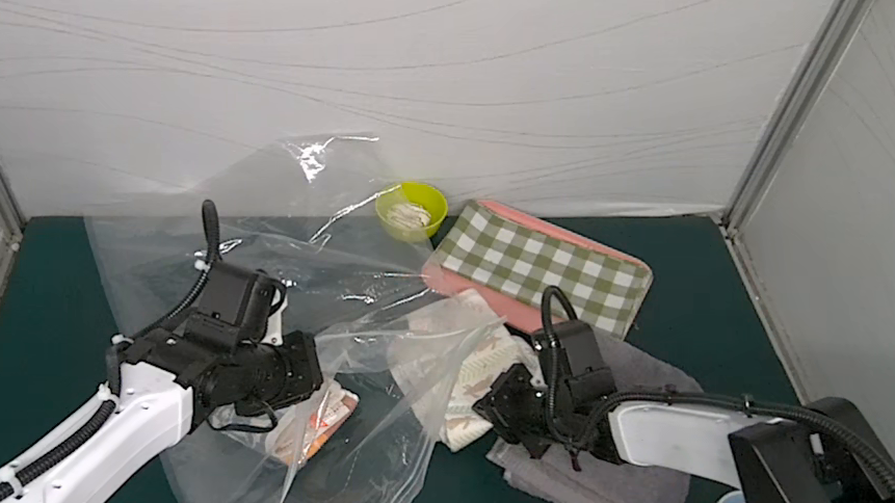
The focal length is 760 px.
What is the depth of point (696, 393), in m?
0.994
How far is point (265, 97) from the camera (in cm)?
109.5
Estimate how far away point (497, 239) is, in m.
1.210
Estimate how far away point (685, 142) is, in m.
1.170
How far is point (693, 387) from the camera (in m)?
0.991
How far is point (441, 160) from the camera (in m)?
1.195
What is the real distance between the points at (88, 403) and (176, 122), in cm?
65.9
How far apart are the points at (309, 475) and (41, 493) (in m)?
0.506
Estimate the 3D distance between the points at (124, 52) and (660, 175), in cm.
84.1
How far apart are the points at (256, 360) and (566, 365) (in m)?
0.321
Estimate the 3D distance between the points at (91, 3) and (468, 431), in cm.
72.8
